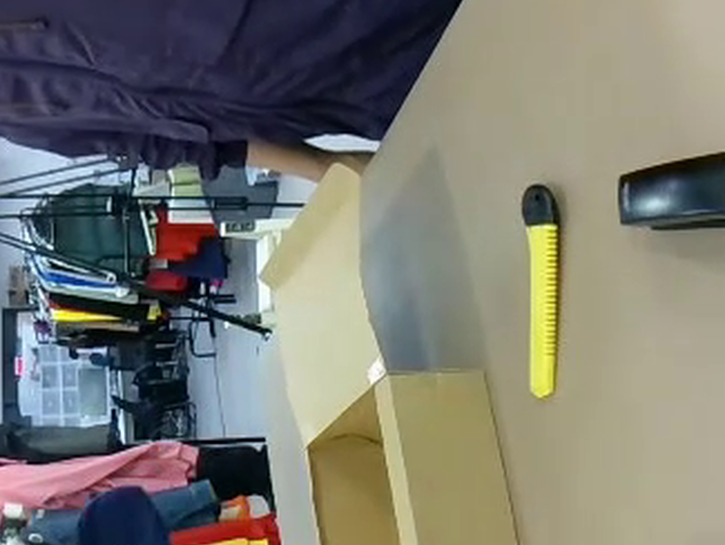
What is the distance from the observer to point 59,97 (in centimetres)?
76.4

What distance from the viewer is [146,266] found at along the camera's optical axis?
491.1 centimetres

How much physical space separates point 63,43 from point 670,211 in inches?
22.11

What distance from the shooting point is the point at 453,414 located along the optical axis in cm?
60.7

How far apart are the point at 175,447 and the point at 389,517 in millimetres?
1671

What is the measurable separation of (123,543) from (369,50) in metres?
0.67

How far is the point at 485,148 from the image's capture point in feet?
2.09

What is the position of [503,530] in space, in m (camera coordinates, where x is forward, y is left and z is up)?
(0.575, -0.107, -0.189)

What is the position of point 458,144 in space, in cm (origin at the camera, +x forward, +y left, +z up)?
(67.7, -8.1, 10.9)

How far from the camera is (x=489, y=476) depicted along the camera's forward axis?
1.943 ft

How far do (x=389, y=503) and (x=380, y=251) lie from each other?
259 mm

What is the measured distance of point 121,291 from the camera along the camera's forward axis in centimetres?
514.1

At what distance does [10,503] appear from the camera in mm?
2100

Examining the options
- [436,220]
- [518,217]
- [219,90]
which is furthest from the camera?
[219,90]

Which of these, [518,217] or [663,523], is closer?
[663,523]

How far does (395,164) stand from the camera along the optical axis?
79.7 cm

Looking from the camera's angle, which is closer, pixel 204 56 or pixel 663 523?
pixel 663 523

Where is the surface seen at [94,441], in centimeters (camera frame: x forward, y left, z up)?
(231.8, 80.8, -49.9)

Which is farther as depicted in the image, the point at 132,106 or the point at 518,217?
the point at 132,106

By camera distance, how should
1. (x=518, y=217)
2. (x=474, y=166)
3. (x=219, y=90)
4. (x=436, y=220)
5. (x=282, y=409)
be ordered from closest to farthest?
(x=518, y=217) < (x=474, y=166) < (x=436, y=220) < (x=219, y=90) < (x=282, y=409)

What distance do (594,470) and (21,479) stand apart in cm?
203.7

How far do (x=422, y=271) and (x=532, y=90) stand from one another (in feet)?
0.76

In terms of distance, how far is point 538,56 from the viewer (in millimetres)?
558
